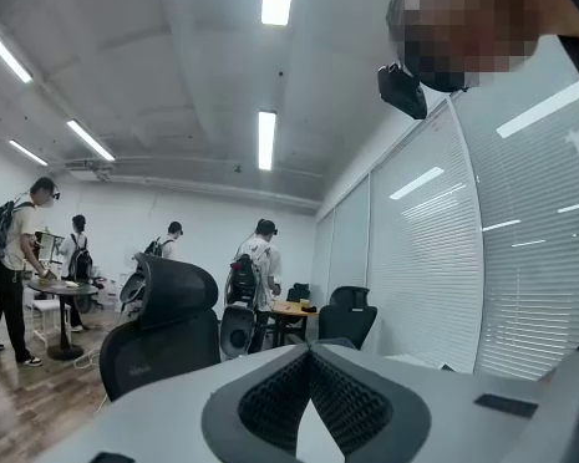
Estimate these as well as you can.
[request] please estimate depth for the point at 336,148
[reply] 3.19 m
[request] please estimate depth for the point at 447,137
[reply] 0.87 m
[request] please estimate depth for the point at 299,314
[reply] 2.25 m
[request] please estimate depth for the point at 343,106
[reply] 2.35 m
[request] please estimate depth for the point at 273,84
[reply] 2.25 m
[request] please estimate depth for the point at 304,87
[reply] 2.22 m
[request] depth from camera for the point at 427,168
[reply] 1.05 m
